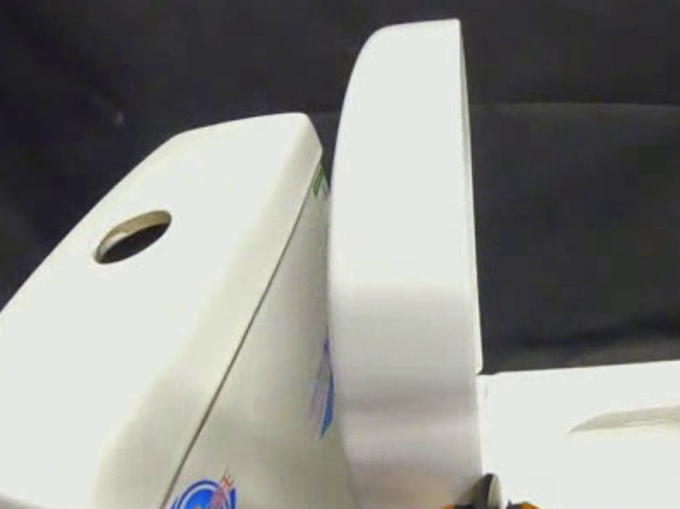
1. distance camera the point at 205,157
A) 204 millimeters B) 396 millimeters C) 769 millimeters D) 105 millimeters
B)
2. Give me the range from the camera to the point at 6,248.
A) 1259 millimeters B) 838 millimeters
B)
3. What's the spatial distance between the point at 637,492 and the point at 482,267?
A) 212 millimeters B) 445 millimeters C) 101 millimeters
B)
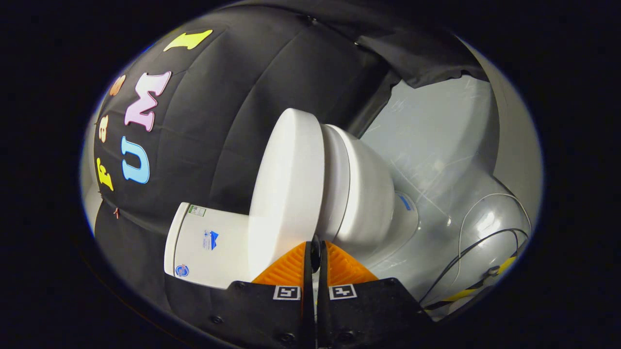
4. distance camera the point at 285,238
A) 139 millimeters B) 69 millimeters
A)
5. Give me the range from the camera to the point at 282,96.
A) 1009 millimeters B) 580 millimeters
B)
6. What's the spatial distance between the point at 225,133 and the point at 336,83?
A) 568 millimeters B) 172 millimeters C) 381 millimeters D) 256 millimeters
A)
